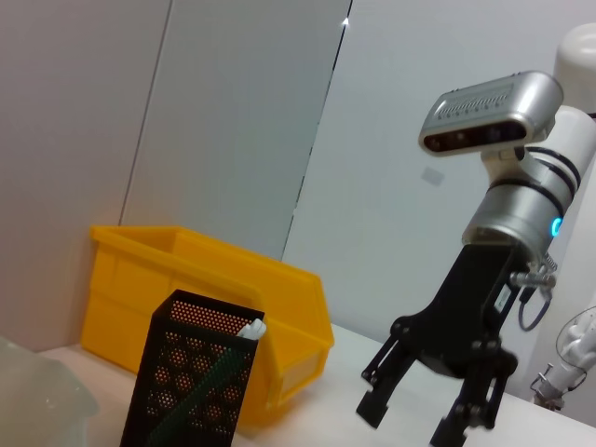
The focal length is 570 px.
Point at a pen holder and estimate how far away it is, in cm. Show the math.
Location: (191, 384)
Edges: (140, 365), (244, 391)
Size in pixels = √((244 - 140)² + (391 - 365)²) = 107 px
True size ≈ 7.0 cm
Depth = focal length · true size / size in pixels = 570 · 7.0 / 107 = 37.3 cm
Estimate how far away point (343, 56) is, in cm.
89.2
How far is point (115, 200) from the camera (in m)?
0.549
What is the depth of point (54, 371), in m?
0.373
